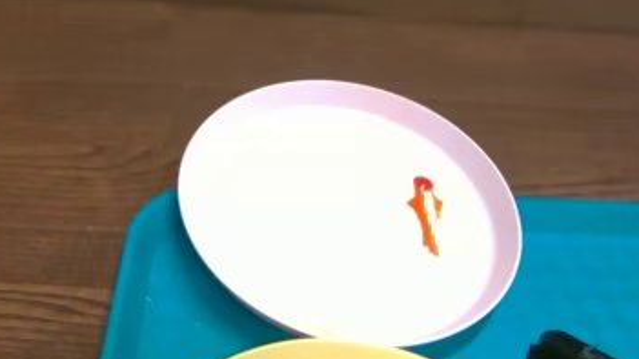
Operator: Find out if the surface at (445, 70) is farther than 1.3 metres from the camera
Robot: No
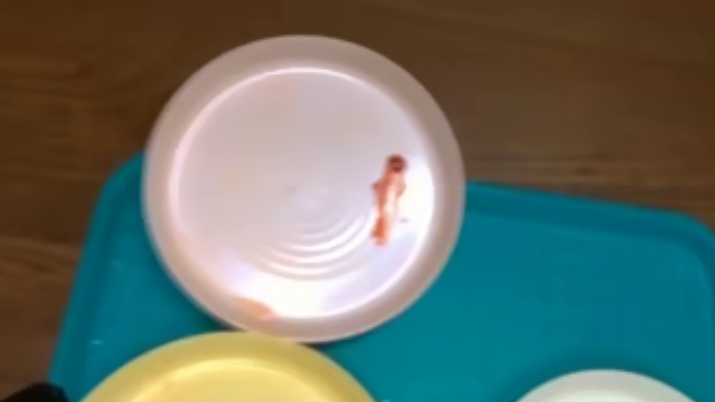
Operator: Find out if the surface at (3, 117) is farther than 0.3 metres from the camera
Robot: Yes
